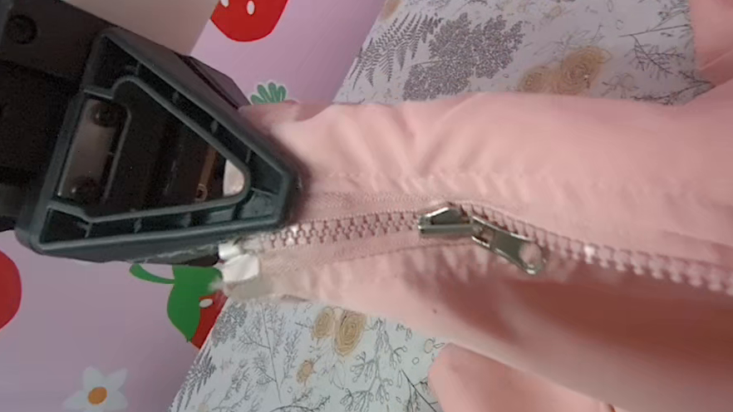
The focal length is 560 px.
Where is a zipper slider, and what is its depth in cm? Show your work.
Location: (447, 221)
Edges: (422, 214), (544, 259)
Apparent size = sqrt((544 - 422)**2 + (259 - 214)**2) = 130 px
Physical size ~ 3.2 cm
Depth = focal length * physical size / apparent size = 560 * 3.2 / 130 = 13.8 cm
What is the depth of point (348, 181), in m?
0.148
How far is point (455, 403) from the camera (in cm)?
31.3
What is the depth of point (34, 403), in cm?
60.7
